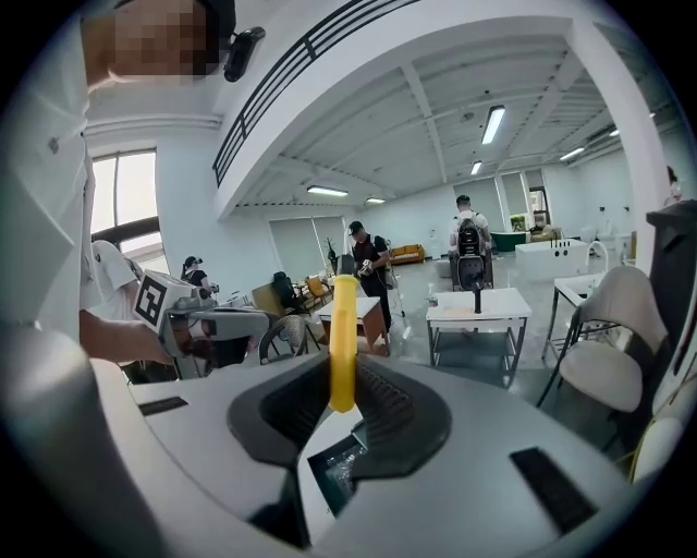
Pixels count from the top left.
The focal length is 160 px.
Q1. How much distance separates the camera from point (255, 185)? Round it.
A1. about 2.6 m

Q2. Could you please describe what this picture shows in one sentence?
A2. A wide-angle view from a gripper holding a yellow-handled object between its black jaws, with several people, tables and chairs in a large white room behind it.

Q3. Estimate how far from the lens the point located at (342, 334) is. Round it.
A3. about 0.1 m

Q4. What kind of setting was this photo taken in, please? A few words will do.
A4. A large, white-walled indoor workspace

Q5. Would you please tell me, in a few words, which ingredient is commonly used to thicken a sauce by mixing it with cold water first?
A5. Cornstarch

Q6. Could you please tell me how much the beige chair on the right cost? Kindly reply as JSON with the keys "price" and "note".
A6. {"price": null, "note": "The price of the chair can't be told from the photo."}

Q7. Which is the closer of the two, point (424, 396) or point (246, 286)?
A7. point (424, 396)

